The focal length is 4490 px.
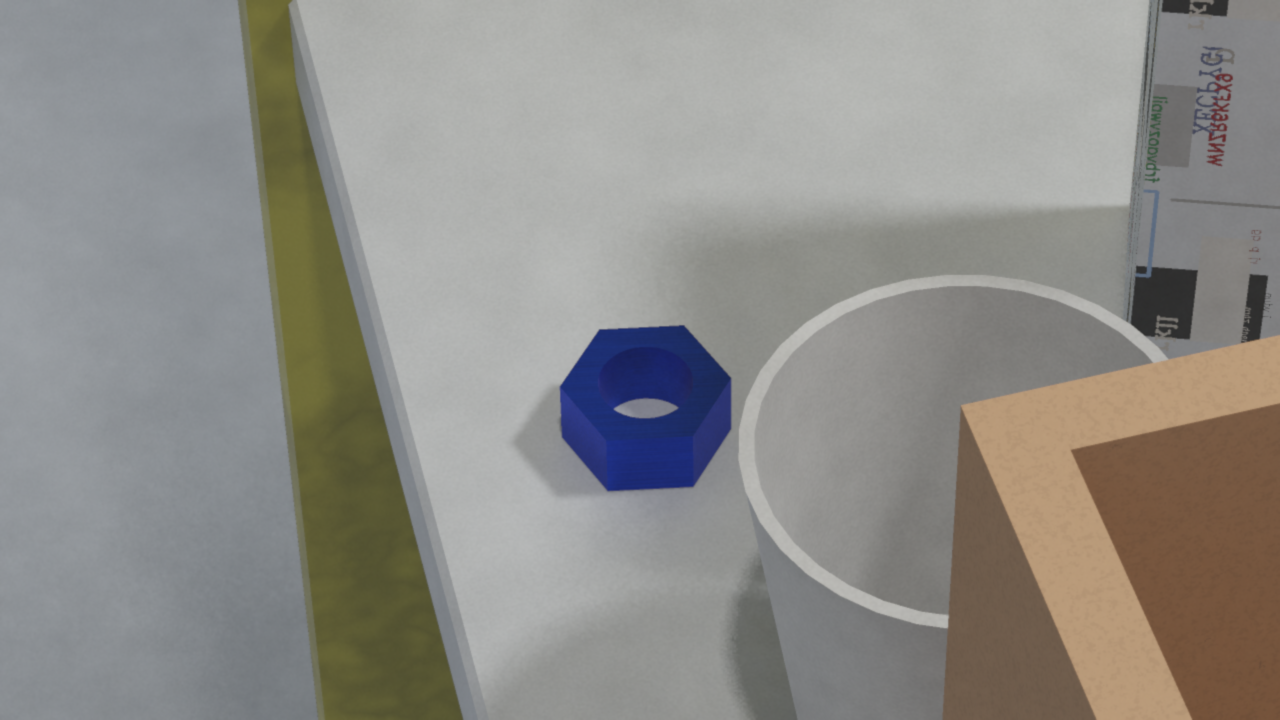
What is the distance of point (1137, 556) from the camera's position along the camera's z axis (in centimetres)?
70.8

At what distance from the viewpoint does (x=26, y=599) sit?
200.5 centimetres

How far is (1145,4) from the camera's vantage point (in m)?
1.07

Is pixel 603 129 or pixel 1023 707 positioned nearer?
pixel 1023 707

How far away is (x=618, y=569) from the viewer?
953 mm

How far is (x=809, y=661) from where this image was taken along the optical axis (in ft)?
2.84

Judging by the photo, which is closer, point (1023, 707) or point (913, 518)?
point (1023, 707)

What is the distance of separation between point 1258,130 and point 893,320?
81 mm

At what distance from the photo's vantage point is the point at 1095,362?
88.3 cm

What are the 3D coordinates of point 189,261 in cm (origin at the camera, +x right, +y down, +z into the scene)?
(-21.5, -4.7, 214.1)

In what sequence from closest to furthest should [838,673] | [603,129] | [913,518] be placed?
[838,673], [913,518], [603,129]

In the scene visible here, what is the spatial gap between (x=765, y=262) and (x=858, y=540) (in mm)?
113

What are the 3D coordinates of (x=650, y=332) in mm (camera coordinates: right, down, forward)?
(2, -6, 975)

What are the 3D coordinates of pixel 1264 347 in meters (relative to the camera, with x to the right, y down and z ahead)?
(0.097, -0.002, 0.697)

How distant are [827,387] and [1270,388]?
0.669 ft

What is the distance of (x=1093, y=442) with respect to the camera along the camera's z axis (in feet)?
2.25

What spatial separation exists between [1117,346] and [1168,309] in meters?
0.03

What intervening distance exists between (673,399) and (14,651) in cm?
104.9

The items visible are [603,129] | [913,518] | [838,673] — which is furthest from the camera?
[603,129]

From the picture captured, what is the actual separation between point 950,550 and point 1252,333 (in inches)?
3.04

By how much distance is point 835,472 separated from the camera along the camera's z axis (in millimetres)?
901

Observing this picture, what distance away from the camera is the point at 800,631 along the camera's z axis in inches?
33.83
